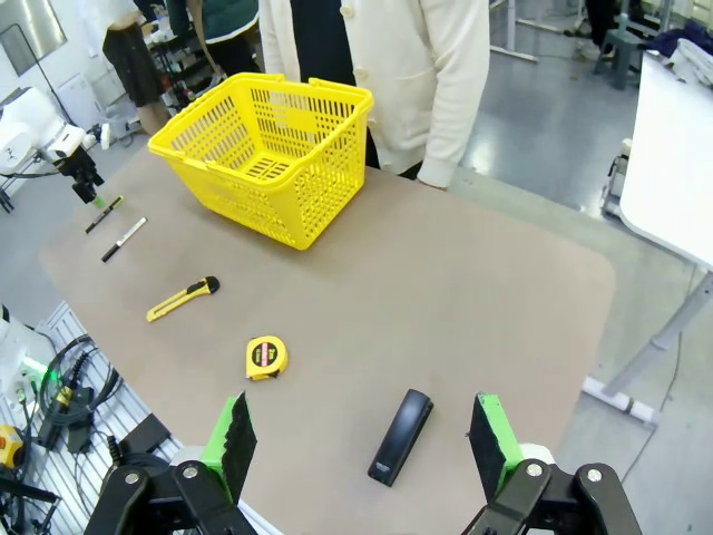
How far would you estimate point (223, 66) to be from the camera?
1.895 meters

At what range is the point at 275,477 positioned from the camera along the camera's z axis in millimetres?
465

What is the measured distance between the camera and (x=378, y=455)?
0.433 m

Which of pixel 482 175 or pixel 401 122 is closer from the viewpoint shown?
pixel 401 122

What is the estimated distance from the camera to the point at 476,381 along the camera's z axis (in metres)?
0.502

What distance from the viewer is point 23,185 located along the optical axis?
3031 mm

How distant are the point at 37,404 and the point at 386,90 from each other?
40.81 inches

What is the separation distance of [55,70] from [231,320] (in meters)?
3.999

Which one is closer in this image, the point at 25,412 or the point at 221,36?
the point at 25,412

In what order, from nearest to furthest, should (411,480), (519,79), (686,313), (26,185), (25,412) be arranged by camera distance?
1. (411,480)
2. (25,412)
3. (686,313)
4. (519,79)
5. (26,185)

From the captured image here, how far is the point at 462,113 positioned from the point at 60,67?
13.416ft

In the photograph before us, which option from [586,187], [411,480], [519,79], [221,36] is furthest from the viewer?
[519,79]

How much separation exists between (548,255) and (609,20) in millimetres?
3170

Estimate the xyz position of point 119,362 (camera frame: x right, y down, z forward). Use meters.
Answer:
(-0.410, 0.148, 0.601)

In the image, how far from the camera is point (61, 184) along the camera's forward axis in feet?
9.195

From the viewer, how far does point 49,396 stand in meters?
0.718

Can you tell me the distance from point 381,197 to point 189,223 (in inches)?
15.37

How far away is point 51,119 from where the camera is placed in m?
0.615

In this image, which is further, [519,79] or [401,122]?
[519,79]

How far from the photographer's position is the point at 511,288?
0.574 metres

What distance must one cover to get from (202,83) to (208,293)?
114.50 inches

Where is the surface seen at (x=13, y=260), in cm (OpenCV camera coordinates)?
(-269.3, -13.1, 232.7)

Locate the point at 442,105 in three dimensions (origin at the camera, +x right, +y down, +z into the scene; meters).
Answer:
(0.151, -0.303, 0.657)
